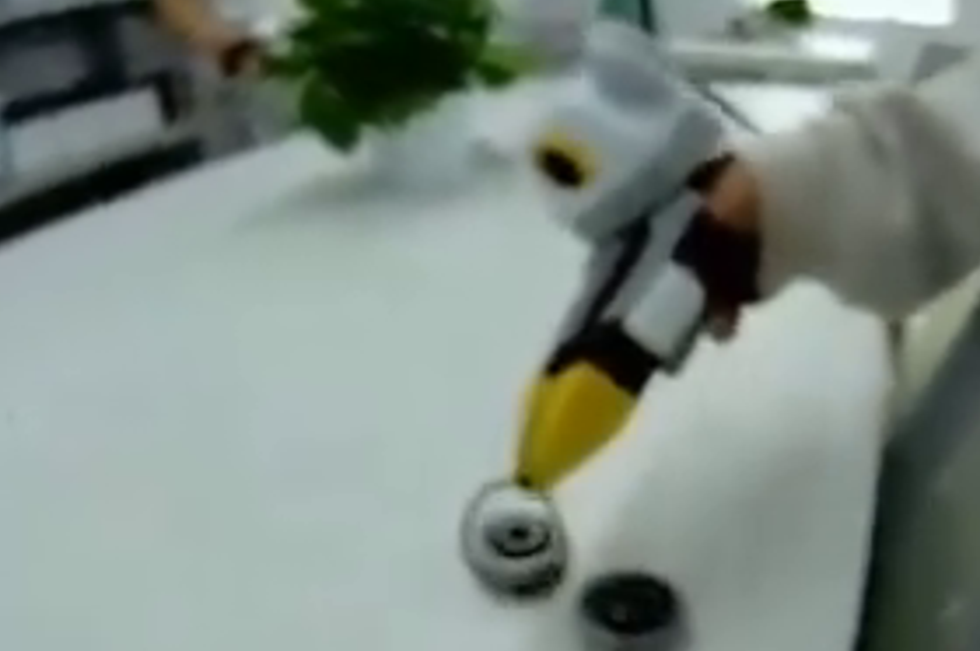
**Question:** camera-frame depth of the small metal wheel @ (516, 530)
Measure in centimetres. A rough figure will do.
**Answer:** About 32 cm.

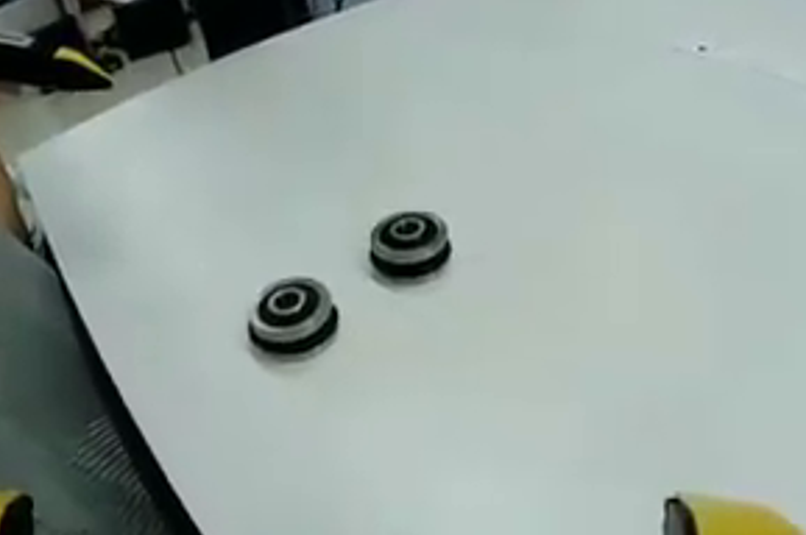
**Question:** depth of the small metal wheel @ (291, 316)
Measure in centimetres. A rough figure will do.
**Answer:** About 28 cm.

